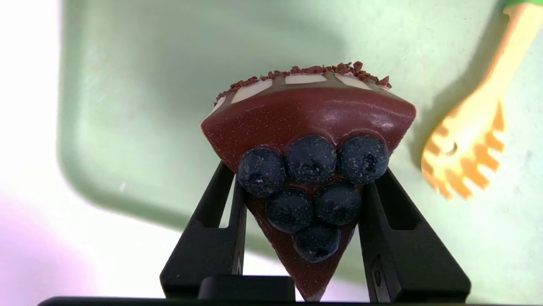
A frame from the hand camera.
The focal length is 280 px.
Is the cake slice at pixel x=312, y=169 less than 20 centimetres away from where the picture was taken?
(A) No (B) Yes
B
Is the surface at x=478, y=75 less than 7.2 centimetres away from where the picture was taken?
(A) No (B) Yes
A
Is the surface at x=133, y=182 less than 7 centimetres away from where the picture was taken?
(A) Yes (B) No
B
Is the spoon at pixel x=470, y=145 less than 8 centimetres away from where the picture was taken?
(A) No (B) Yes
A
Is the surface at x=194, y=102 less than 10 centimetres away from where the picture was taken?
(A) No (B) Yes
A
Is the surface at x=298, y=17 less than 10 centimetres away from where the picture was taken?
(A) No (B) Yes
A
